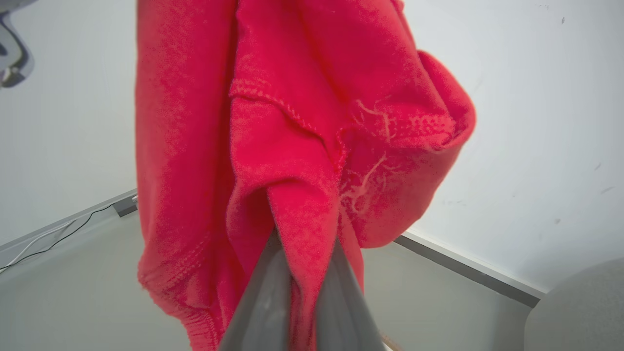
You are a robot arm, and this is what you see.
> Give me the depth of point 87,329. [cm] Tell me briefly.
47 cm, roughly.
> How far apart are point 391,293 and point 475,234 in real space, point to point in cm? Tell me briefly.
Just about 25 cm.
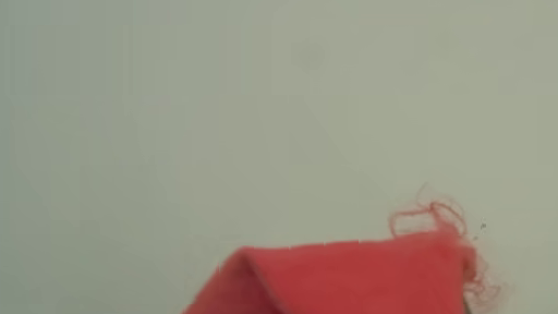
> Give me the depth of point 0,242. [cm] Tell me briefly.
43 cm, roughly.
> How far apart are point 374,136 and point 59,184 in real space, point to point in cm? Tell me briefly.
Just about 22 cm.
